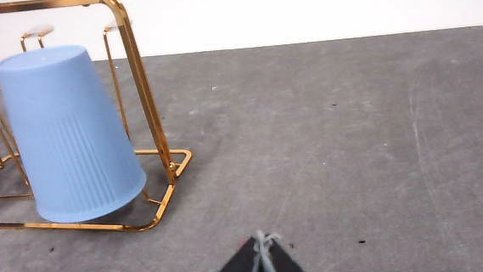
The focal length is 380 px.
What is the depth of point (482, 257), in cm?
26.2
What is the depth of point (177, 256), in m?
0.29
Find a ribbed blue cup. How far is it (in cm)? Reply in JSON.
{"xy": [83, 168], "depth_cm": 25.9}
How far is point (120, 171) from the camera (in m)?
0.28
